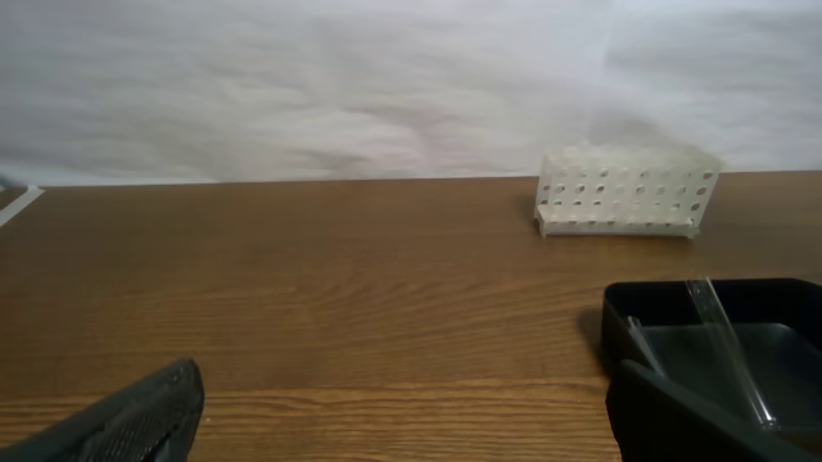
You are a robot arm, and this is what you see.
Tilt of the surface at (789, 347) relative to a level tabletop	6 deg
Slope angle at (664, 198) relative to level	88 deg
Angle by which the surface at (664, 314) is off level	83 deg
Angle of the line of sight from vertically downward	60 deg
